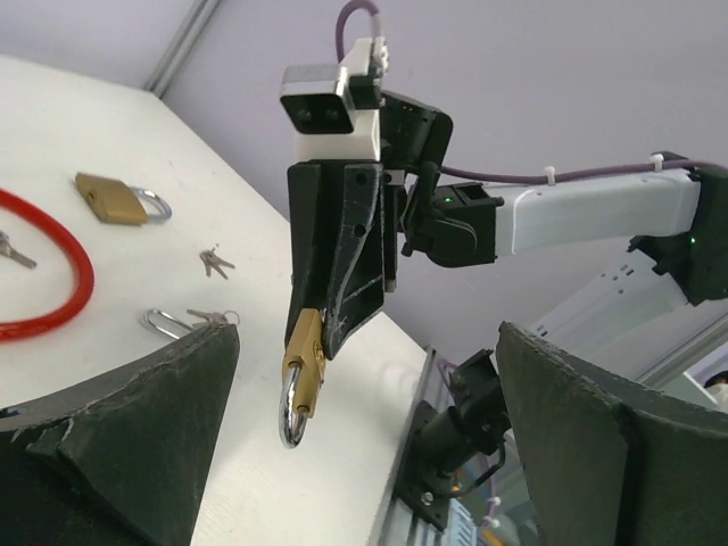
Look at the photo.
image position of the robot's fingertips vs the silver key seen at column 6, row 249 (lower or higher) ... lower
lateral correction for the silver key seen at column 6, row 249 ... left
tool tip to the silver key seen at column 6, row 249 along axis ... 0.155 m
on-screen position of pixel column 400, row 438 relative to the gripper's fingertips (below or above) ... below
